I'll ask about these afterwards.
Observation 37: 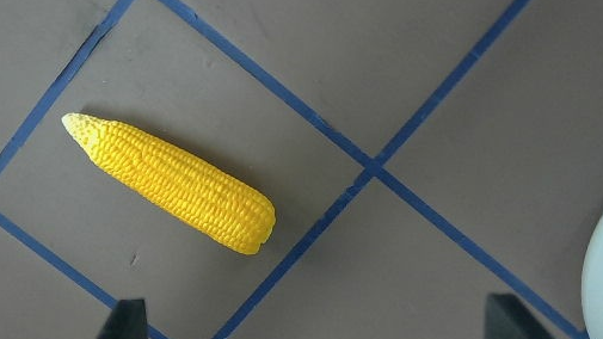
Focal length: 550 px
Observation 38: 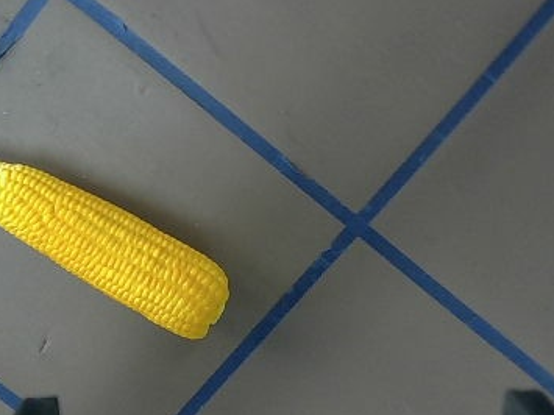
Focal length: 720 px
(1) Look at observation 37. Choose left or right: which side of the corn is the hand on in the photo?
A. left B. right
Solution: B. right
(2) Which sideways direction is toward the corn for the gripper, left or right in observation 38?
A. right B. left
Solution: B. left
